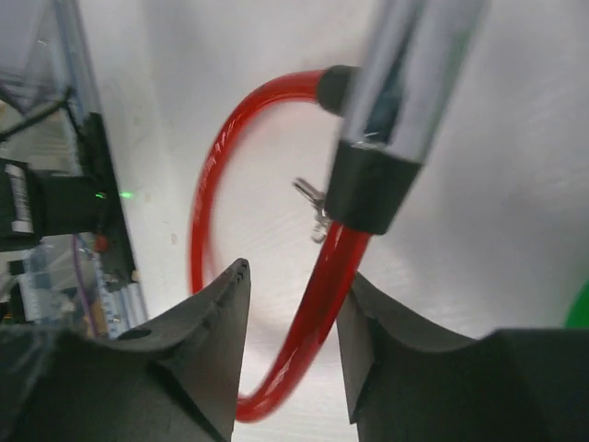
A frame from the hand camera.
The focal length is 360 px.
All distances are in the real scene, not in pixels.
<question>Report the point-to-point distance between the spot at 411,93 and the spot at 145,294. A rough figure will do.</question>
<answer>About 14 in</answer>
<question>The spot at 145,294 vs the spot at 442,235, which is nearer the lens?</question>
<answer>The spot at 442,235</answer>
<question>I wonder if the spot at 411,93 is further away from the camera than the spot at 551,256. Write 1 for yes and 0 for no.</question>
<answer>0</answer>
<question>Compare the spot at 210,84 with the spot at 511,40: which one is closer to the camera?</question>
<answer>The spot at 511,40</answer>
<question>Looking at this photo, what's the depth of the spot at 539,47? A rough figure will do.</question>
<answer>About 5 in</answer>
